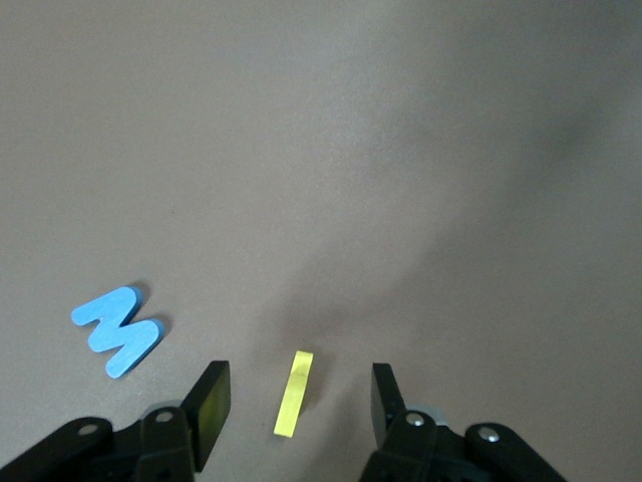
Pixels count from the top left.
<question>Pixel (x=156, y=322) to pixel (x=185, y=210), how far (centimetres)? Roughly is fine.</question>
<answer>Around 6 centimetres</answer>
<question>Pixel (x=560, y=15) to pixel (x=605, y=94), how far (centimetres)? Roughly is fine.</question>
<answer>Around 5 centimetres</answer>
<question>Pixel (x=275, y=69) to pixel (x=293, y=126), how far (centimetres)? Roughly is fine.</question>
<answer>Around 3 centimetres</answer>
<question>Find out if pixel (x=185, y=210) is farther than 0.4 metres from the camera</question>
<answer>Nope</answer>
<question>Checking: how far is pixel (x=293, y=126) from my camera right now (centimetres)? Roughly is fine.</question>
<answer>Around 20 centimetres</answer>
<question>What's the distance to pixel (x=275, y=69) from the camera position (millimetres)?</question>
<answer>Around 198 millimetres</answer>
